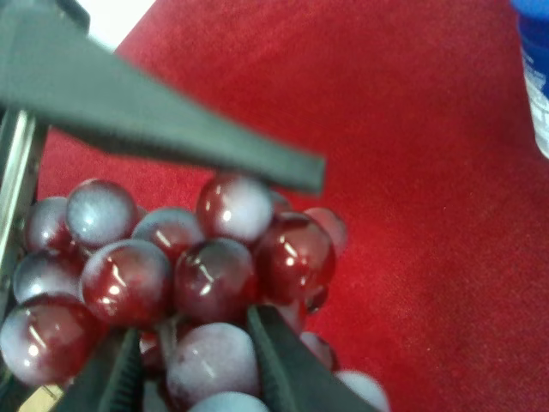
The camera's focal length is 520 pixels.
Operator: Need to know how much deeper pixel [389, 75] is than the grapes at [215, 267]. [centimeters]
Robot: Something like 39.1 cm.
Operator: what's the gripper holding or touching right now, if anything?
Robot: The dark gripper fingers are around a bunch of red grapes.
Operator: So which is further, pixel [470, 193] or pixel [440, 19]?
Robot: That would be pixel [440, 19].
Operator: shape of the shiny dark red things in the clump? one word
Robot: Round
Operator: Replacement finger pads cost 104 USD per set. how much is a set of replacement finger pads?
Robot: A set costs 104 USD.
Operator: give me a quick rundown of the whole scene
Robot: A bunch of glossy red grapes sits close to the camera among dark gripper fingers. Behind it is a bright red surface. Part of a blue and white object shows at the right edge.
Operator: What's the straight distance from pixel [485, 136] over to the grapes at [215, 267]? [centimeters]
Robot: 37.4 cm or so.
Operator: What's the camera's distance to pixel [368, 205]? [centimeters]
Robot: The depth is 45.4 cm.
